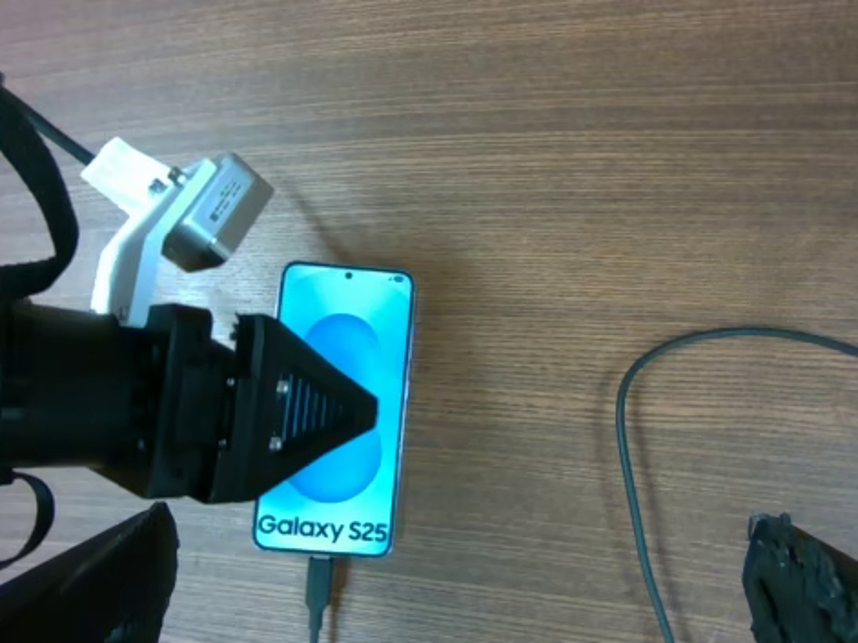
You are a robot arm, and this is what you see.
Distance from the fingertips to the phone at pixel (325,512): 8.4 inches.
